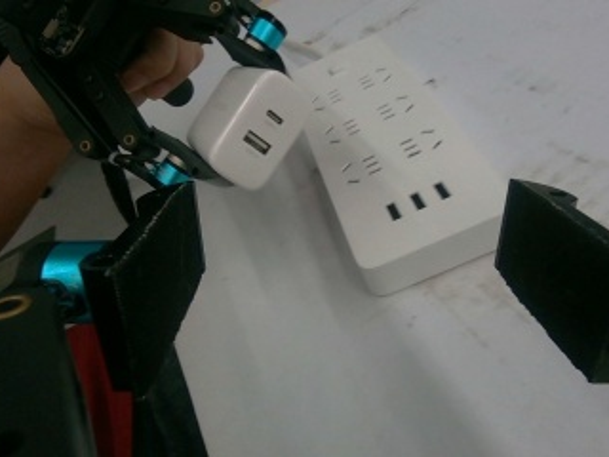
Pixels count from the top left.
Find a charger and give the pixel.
(248,128)

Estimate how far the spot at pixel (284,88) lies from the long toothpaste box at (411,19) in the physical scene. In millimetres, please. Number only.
long toothpaste box not found

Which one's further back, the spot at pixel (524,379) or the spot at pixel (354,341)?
spot at pixel (354,341)

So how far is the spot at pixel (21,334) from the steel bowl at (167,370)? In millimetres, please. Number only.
not found

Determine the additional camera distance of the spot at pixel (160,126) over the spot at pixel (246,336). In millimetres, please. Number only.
199

